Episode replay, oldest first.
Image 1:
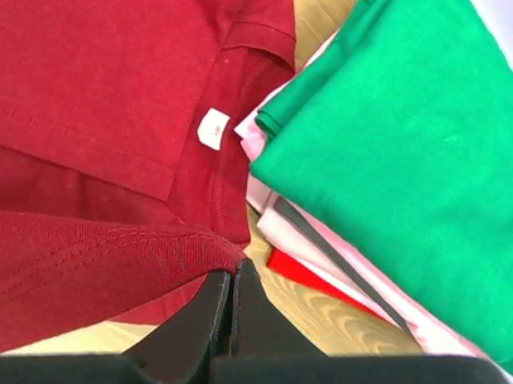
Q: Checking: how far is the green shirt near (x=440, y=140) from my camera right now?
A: 33.3 cm
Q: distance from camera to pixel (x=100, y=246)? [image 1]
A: 15.5 cm
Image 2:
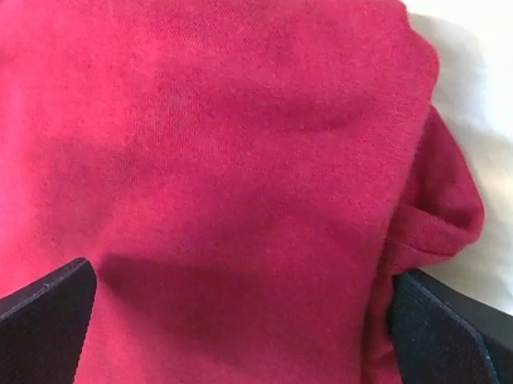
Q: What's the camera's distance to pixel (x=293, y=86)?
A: 12.2 cm
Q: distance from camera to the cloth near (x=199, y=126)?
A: 13.4 cm
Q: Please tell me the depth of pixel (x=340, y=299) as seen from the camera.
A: 13.2 cm
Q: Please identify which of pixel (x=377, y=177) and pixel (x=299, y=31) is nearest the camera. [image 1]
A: Pixel (x=377, y=177)
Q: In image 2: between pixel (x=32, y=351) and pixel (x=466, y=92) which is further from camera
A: Pixel (x=466, y=92)
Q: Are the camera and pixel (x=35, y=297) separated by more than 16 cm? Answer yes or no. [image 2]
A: No
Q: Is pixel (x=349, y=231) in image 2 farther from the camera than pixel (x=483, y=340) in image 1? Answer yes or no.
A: No
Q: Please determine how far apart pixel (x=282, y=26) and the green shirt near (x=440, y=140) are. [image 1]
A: 14.2 cm
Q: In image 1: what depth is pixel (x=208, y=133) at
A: 35.0 cm
